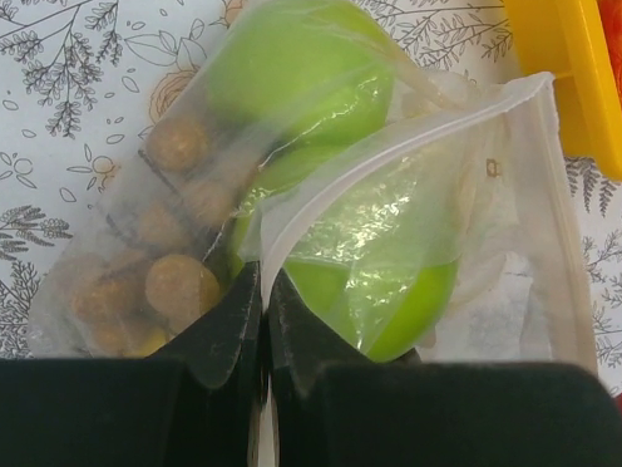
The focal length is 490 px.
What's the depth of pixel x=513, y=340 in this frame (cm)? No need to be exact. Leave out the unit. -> 32
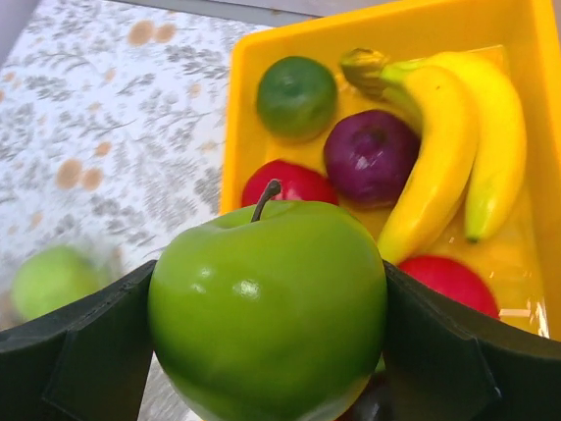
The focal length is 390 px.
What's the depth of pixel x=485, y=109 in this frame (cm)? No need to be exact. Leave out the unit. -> 27
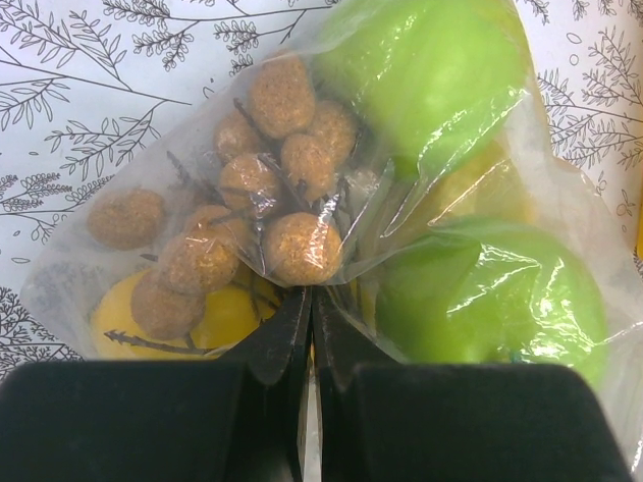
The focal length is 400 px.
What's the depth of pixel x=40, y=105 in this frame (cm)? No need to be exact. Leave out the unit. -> 16
